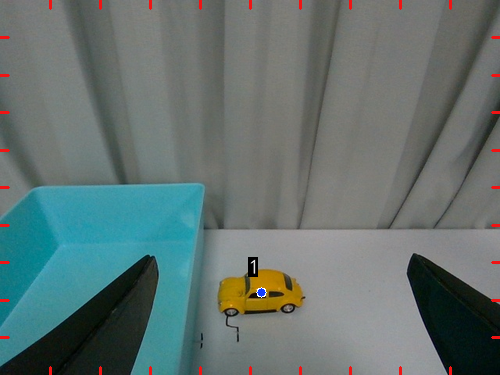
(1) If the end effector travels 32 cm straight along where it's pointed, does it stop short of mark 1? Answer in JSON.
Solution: {"value": false}
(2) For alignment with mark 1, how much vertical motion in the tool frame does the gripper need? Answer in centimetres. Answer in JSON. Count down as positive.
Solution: {"down_cm": 22.1}
